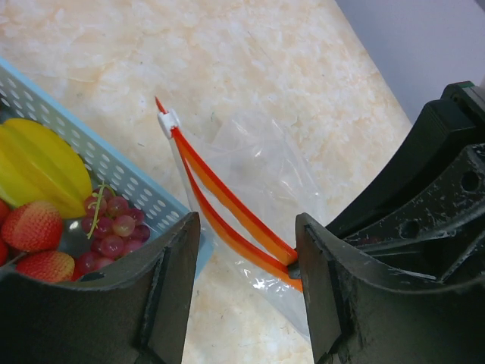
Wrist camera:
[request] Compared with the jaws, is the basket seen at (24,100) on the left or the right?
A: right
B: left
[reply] B: left
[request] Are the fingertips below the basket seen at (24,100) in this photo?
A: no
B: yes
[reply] B: yes
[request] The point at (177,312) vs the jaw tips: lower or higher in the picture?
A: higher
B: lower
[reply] B: lower
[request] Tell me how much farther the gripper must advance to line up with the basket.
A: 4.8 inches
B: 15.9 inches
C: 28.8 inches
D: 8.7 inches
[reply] A: 4.8 inches
